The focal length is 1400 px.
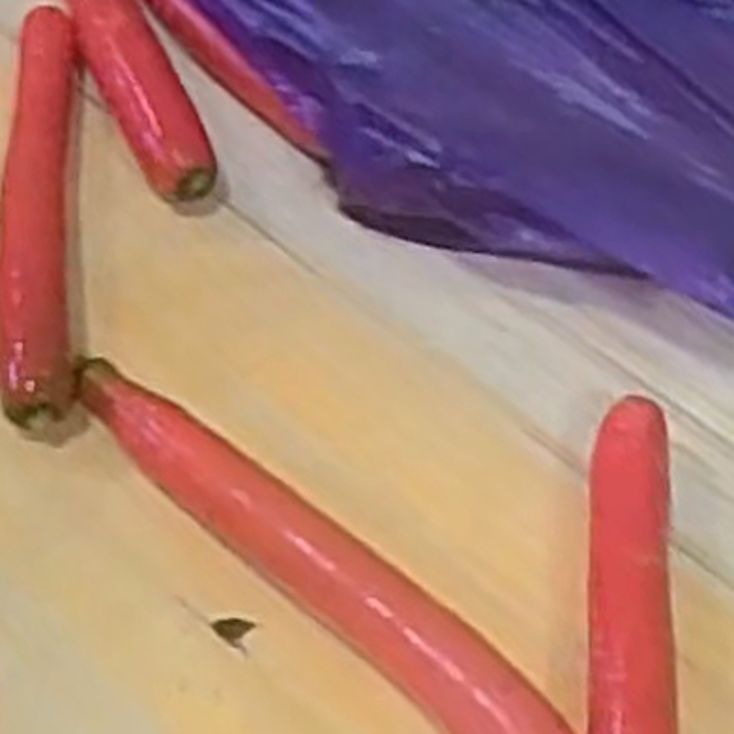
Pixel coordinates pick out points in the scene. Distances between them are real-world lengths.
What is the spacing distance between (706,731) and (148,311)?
29.7 cm

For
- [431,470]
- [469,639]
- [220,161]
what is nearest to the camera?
[469,639]

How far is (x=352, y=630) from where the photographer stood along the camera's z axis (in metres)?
0.551

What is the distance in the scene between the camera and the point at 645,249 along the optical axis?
63.0 cm

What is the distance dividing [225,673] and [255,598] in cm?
3.2

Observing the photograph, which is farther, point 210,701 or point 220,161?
point 220,161

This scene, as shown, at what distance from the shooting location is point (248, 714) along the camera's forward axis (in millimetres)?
553

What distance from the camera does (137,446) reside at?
589 mm

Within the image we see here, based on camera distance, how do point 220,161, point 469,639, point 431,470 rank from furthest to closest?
point 220,161
point 431,470
point 469,639

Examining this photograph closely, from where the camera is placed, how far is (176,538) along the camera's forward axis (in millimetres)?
588

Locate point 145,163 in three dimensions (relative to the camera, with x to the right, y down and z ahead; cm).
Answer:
(-11.0, -10.0, 68.4)

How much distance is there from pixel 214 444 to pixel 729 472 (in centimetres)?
22.6

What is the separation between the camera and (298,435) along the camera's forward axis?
62.8 centimetres

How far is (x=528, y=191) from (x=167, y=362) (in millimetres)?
181

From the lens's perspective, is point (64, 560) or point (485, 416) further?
point (485, 416)

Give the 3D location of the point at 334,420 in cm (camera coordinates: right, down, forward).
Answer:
(-1.5, 2.3, 63.3)

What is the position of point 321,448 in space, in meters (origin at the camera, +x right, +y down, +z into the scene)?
(-0.021, 0.035, 0.624)

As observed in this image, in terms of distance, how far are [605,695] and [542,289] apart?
21.0 cm

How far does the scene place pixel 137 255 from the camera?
672 mm

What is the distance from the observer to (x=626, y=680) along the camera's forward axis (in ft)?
1.786

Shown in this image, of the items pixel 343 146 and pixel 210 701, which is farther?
pixel 343 146

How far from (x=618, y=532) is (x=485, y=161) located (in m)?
0.173

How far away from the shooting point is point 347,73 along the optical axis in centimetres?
65.7
